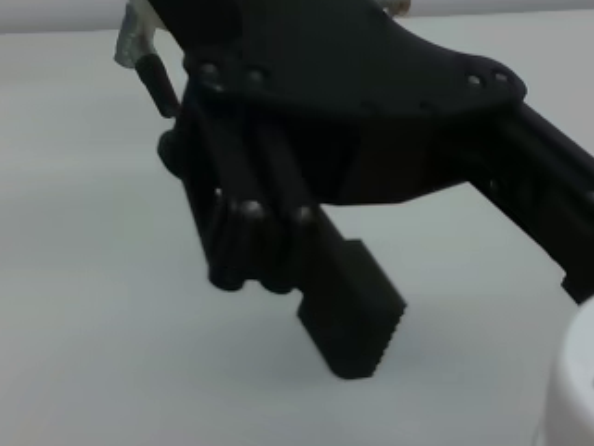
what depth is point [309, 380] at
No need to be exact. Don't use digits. forty-seven centimetres
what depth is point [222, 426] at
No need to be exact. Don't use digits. forty-four centimetres
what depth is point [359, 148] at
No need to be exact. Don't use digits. twenty-five centimetres
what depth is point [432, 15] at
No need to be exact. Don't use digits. eighty-three centimetres
